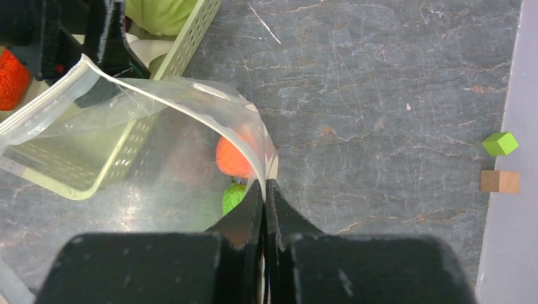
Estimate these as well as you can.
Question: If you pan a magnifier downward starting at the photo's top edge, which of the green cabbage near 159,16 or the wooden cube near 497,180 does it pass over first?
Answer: The green cabbage.

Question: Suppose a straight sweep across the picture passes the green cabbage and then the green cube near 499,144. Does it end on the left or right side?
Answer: Right.

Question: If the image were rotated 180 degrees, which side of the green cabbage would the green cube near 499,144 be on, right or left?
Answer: Left.

